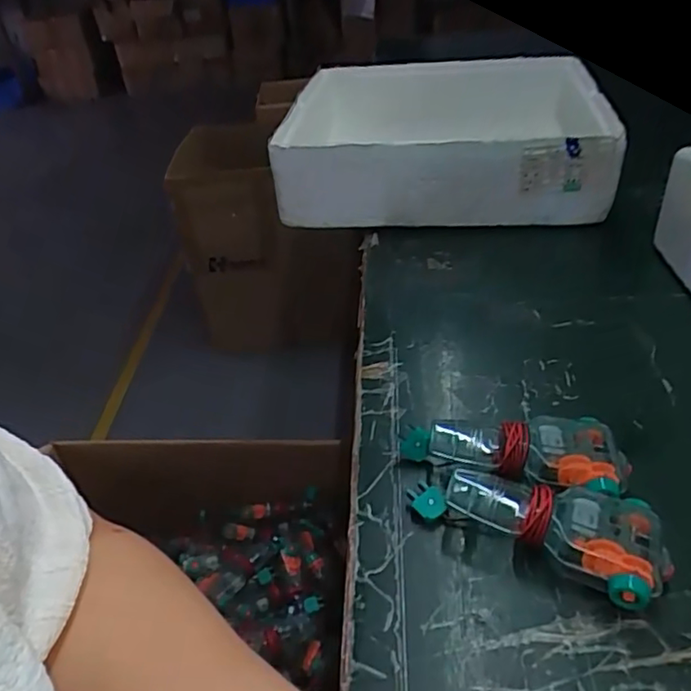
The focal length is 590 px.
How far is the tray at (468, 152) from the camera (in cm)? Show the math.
Opposite edges: (269, 143), (627, 141)
Actual span ≈ 49.2 cm
Apparent span = √((627 - 269)² + (143 - 141)²) = 358 px
Distance = focal length × actual span / apparent span = 590 × 49.2 / 358 = 81.1 cm
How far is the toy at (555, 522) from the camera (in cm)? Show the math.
Opposite edges: (419, 485), (662, 593)
Actual span ≈ 16.2 cm
Apparent span = √((662 - 419)² + (593 - 485)²) = 266 px
Distance = focal length × actual span / apparent span = 590 × 16.2 / 266 = 35.9 cm
